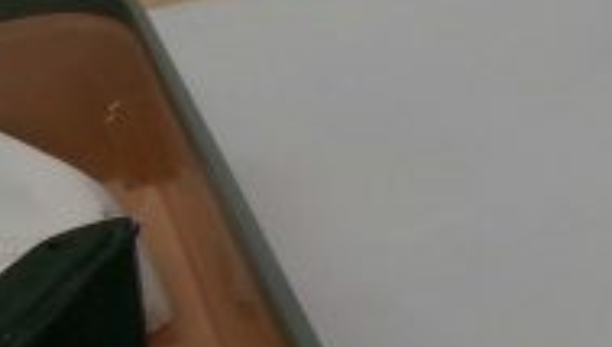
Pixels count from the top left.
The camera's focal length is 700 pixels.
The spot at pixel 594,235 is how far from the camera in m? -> 0.267 m.
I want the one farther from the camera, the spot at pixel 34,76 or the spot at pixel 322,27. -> The spot at pixel 322,27.
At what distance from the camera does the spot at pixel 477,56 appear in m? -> 0.373 m.
